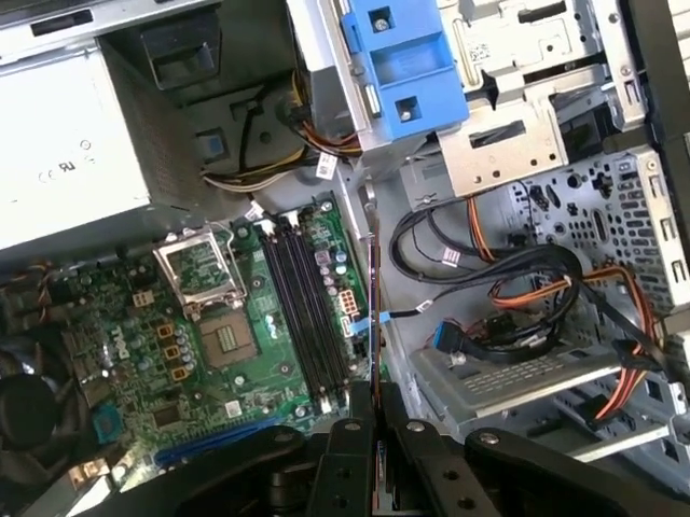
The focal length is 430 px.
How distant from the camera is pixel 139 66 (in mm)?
240

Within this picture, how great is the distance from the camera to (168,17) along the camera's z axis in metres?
0.198

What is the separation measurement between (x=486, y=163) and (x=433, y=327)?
7.68 inches

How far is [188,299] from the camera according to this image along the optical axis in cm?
34.1

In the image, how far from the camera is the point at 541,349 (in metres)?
0.278

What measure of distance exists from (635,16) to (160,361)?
38.2 cm

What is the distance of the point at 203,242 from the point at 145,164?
13.9 centimetres

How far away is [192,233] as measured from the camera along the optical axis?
0.320 metres

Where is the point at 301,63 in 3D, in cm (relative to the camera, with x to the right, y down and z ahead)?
(-2.6, -11.7, 24.8)

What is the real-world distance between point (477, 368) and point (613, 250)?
11.5 cm

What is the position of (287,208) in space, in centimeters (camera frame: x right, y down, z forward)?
(-4.9, -4.6, 35.8)

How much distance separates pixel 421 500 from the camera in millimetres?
87

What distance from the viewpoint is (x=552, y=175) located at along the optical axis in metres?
0.303

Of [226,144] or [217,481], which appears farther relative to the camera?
[226,144]

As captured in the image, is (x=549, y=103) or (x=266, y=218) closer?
(x=549, y=103)

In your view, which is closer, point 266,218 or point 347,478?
point 347,478

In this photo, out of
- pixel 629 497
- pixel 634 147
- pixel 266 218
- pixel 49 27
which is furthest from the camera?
pixel 266 218

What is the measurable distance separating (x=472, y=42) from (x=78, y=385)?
329 mm

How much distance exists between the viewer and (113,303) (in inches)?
13.51

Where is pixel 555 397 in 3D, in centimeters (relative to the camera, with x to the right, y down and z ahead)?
(18.7, 12.0, 37.7)

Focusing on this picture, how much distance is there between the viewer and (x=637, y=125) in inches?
8.31

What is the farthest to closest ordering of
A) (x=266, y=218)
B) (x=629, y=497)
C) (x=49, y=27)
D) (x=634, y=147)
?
(x=266, y=218) > (x=634, y=147) > (x=49, y=27) > (x=629, y=497)

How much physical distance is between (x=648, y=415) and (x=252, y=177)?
314 millimetres
